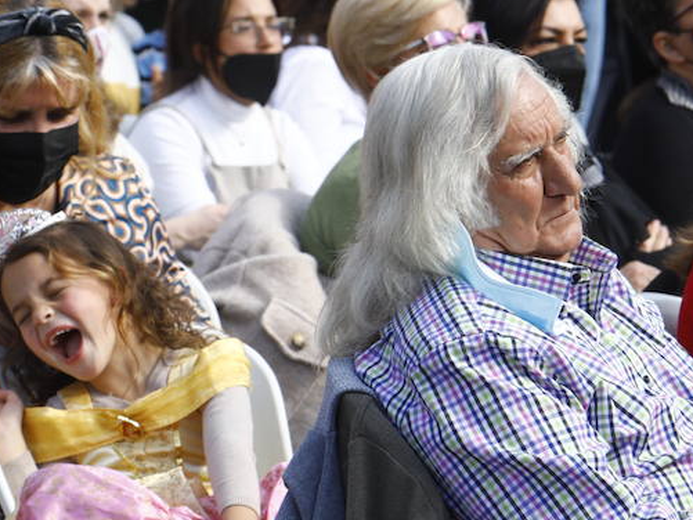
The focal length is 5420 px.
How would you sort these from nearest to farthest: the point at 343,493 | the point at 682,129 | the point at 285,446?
the point at 343,493 < the point at 285,446 < the point at 682,129

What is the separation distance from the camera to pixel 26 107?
351 inches

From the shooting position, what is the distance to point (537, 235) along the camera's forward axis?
7.02m

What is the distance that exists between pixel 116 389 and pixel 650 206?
3.04 m

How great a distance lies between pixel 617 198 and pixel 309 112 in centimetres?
187

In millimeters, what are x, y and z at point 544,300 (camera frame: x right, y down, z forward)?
(252, 52, 6895)

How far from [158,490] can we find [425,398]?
5.60 feet

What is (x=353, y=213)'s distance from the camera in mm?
10122

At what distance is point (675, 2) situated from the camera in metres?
11.2

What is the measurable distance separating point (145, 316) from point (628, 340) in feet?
4.52

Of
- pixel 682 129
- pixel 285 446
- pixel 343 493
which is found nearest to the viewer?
pixel 343 493

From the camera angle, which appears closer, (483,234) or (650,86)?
(483,234)

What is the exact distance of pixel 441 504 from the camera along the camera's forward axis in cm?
658

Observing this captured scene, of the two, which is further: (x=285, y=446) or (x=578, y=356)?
(x=285, y=446)

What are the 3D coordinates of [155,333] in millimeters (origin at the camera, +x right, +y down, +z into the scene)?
(-296, 115, 8422)

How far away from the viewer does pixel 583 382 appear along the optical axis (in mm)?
6832

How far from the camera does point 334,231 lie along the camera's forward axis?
1012 centimetres

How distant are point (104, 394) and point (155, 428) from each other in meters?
0.14

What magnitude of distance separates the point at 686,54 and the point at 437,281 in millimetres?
4470

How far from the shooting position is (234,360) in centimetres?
837

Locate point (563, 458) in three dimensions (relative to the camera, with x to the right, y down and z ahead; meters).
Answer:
(0.26, 0.24, 6.59)

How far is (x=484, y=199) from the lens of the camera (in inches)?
274
